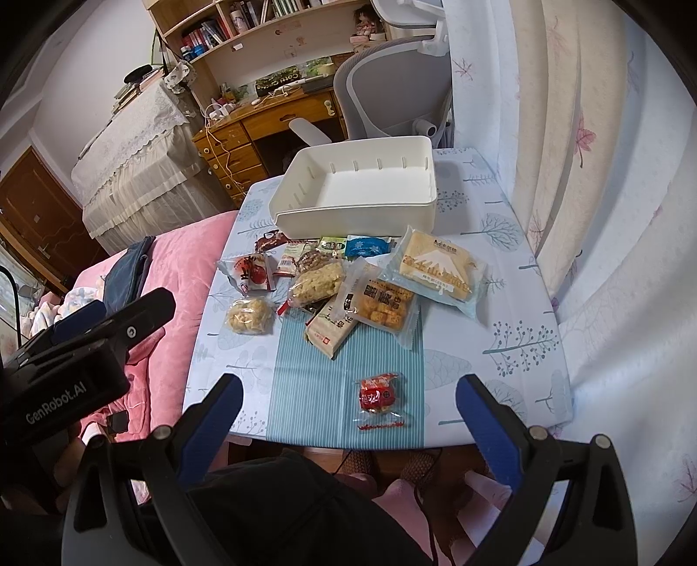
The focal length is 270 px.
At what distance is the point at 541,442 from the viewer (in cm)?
6.5

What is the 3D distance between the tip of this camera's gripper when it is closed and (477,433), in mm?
67

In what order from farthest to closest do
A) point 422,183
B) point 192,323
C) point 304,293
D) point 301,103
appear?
point 301,103 → point 192,323 → point 422,183 → point 304,293

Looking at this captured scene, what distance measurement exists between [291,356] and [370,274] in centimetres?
17.8

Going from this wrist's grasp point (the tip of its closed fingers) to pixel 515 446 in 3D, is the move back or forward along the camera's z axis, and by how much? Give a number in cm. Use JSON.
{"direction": "back", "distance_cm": 6.2}

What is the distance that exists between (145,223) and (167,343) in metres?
1.45

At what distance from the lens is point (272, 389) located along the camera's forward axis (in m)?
0.39

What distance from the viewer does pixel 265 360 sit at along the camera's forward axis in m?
0.42

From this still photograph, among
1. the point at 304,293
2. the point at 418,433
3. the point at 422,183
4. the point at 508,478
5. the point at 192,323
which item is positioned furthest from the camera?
the point at 192,323

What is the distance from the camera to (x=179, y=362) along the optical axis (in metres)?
0.63

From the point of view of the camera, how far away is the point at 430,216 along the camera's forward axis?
0.41 meters

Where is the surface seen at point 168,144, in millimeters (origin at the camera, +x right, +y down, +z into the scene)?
(-1054, -913, 1089)

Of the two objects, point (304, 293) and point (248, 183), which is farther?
point (248, 183)

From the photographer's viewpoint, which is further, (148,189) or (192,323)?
(148,189)

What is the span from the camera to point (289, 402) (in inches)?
14.80

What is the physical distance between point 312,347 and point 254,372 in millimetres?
111

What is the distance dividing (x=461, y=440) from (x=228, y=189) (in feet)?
5.70

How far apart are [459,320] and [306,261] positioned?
0.899 ft

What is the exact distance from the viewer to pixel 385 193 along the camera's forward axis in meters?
0.55

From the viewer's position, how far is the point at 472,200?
19.10 inches

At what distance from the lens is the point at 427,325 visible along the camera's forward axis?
0.39 metres

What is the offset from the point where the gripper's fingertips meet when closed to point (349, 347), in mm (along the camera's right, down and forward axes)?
(-2, 34, 269)

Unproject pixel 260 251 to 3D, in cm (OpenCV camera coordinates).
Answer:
(-18.9, -10.5, 54.1)

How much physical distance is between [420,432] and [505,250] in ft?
1.09

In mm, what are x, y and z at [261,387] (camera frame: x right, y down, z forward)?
(-141, 139, 397)

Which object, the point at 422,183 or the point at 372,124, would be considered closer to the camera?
the point at 422,183

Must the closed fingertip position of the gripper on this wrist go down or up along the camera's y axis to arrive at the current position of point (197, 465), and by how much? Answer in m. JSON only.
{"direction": "down", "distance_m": 0.022}
